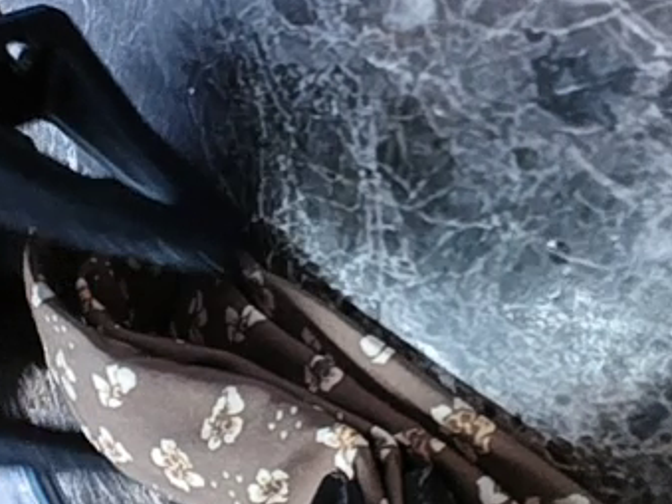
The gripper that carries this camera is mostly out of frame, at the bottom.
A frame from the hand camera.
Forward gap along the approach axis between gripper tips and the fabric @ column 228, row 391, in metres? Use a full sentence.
The along-axis distance from the fingertips to the fabric @ column 228, row 391 works out to 0.013 metres.
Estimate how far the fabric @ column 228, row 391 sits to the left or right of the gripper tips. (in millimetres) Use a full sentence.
The TCP must translate sideways to align with the fabric @ column 228, row 391, by 24 millimetres left.
